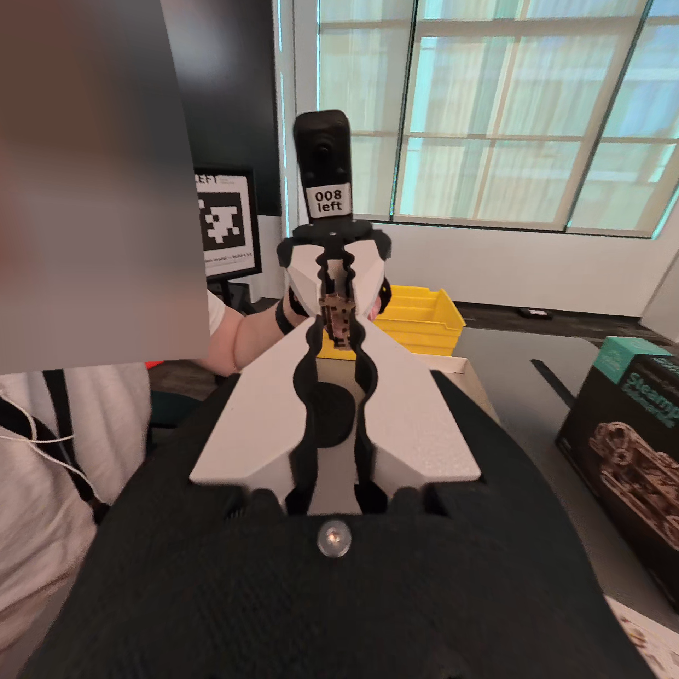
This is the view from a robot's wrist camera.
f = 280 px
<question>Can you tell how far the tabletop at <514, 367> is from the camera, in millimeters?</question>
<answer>Looking through the camera, the tabletop at <514, 367> is about 574 mm away.</answer>
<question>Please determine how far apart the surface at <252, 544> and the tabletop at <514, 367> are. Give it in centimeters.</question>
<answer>Between the surface at <252, 544> and the tabletop at <514, 367>, the distance is 64.2 cm.</answer>
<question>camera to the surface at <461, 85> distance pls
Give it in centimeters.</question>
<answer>The distance between the lens and the surface at <461, 85> is 222.7 cm.</answer>
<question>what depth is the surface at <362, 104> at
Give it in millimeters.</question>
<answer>From where the picture was taken, the surface at <362, 104> is about 2364 mm away.</answer>
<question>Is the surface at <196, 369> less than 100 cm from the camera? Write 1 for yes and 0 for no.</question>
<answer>0</answer>
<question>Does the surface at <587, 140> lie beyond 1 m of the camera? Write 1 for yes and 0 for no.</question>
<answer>1</answer>
